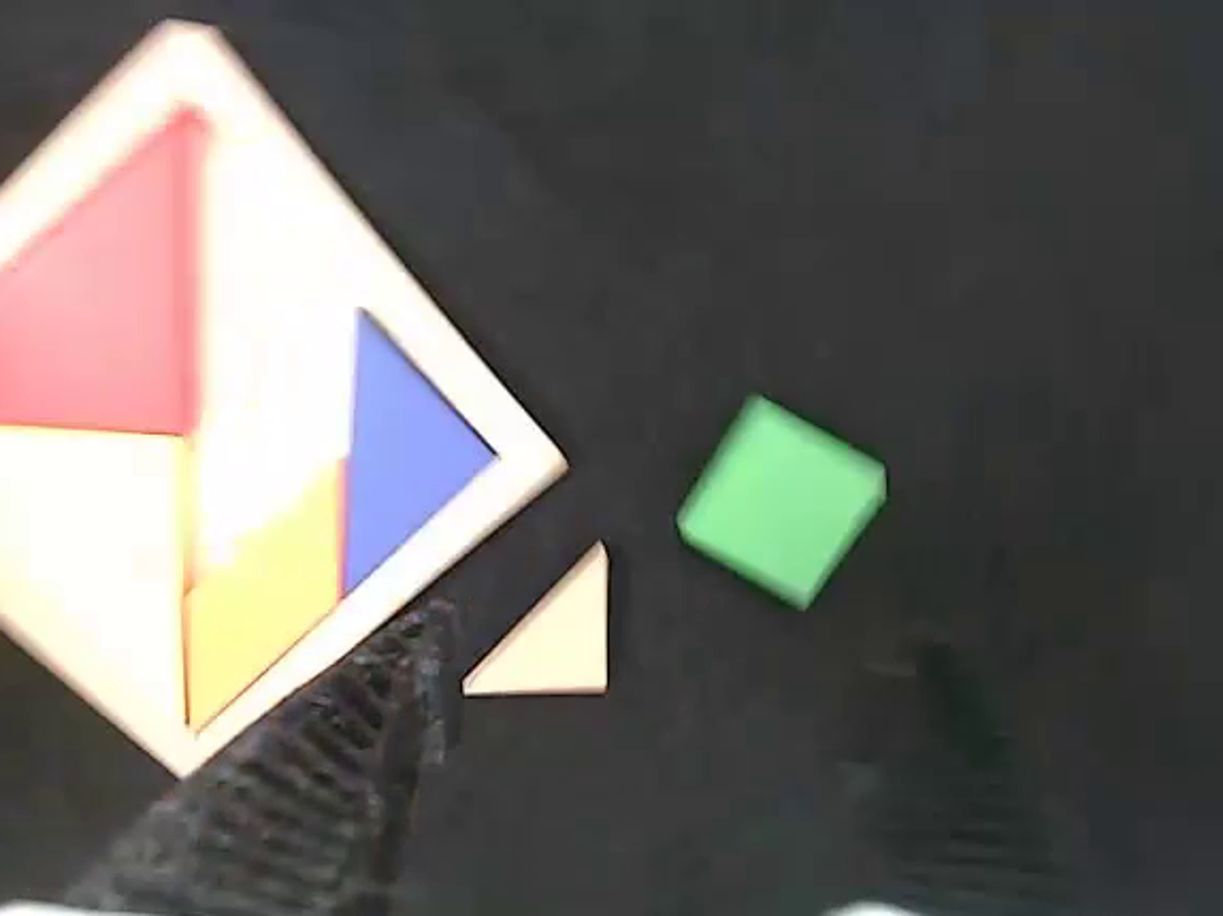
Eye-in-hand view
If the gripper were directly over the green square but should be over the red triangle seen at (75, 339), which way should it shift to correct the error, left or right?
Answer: Left.
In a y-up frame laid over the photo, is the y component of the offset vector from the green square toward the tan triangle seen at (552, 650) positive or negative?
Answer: Negative.
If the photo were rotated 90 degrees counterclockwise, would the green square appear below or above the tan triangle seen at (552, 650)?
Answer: Above.
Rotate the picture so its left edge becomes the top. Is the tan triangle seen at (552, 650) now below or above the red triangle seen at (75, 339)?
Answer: Below.
